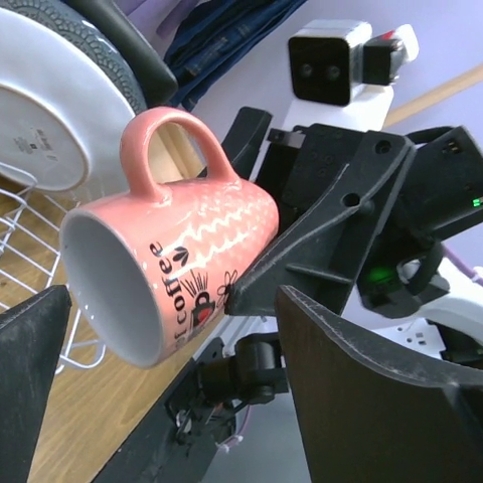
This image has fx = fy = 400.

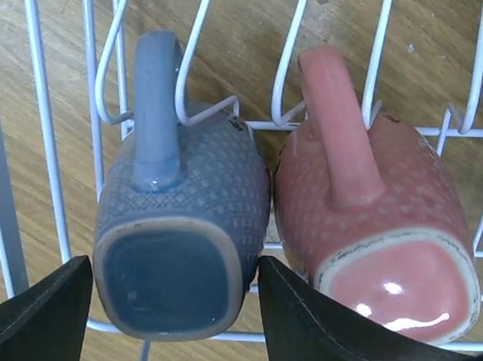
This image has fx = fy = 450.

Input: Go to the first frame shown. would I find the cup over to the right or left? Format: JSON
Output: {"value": "left"}
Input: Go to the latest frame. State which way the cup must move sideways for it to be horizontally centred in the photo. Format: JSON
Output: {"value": "left"}
